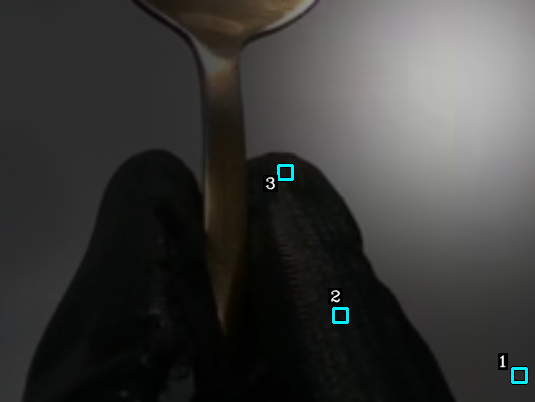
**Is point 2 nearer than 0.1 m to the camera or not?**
Yes.

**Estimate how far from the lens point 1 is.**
0.259 m.

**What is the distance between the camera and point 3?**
0.096 m.

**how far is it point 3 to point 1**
0.189 m.

